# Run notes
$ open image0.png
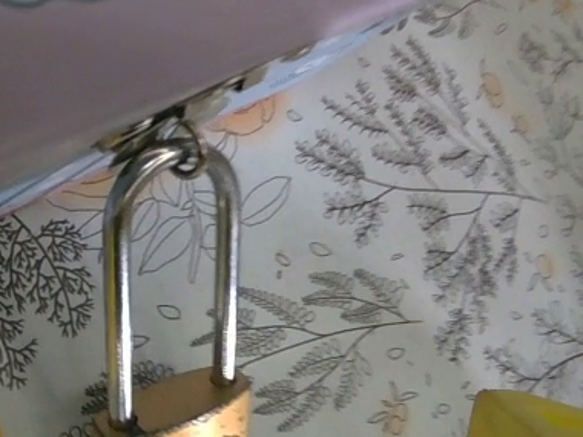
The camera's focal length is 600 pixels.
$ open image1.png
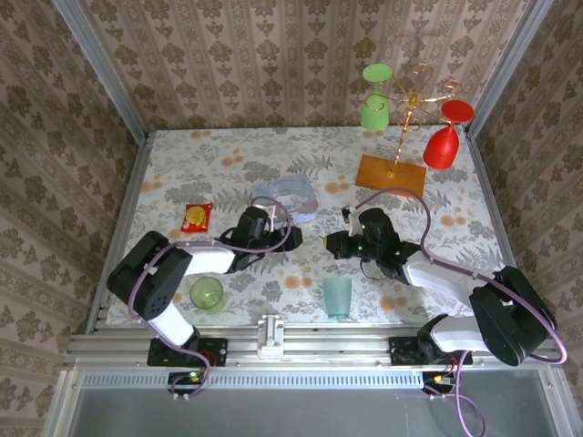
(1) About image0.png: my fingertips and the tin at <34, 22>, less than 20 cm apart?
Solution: Yes
